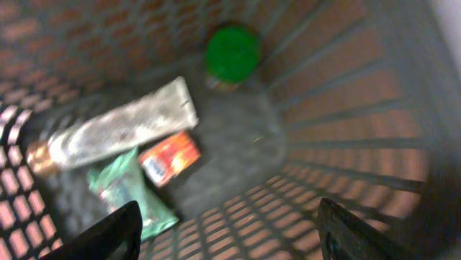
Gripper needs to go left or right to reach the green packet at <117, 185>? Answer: Left.
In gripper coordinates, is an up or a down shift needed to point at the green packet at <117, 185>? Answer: It's down.
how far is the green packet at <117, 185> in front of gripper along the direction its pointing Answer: That'd be 183 millimeters.
